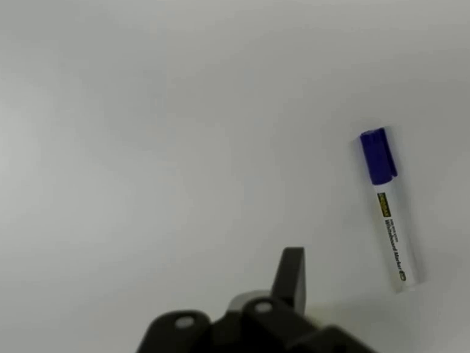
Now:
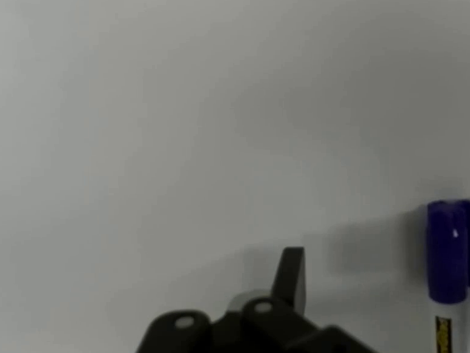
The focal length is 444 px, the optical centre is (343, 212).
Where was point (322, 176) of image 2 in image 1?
[304, 128]
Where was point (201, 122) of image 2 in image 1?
[239, 110]
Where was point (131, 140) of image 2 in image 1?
[206, 126]
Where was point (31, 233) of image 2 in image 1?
[161, 184]
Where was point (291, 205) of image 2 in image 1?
[290, 147]
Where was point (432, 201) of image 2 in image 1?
[363, 133]
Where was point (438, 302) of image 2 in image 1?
[376, 185]
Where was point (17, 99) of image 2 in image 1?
[150, 115]
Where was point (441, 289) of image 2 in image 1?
[376, 176]
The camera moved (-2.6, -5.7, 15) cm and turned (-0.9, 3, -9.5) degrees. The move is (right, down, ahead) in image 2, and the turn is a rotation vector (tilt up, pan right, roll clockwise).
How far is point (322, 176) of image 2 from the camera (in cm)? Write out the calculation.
Same point in image 1: (304, 128)
Lens distortion: small
Corrected for the turn = (304, 128) rotated by (0.9, -3, 9.5) degrees = (296, 113)
Shift in y = 113 - 176 = -63 px
Pixels from centre = 113 - 212 = -99 px
Depth = (focal length × move down - pixels from centre × move ahead) / shift = (444 × (-5.7) - (-99) × 15) / (-63) = (-2530.8 - (-1485)) / (-63) = -1045.8 / (-63) = 16.6 cm
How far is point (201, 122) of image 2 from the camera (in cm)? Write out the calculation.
Same point in image 1: (239, 110)
Lens distortion: small
Corrected for the turn = (239, 110) rotated by (0.9, -3, 9.5) degrees = (233, 83)
Shift in y = 83 - 122 = -39 px
Pixels from centre = 83 - 212 = -129 px
Depth = (focal length × move down - pixels from centre × move ahead) / shift = (444 × (-5.7) - (-129) × 15) / (-39) = (-2530.8 - (-1935)) / (-39) = -595.8 / (-39) = 15.3 cm
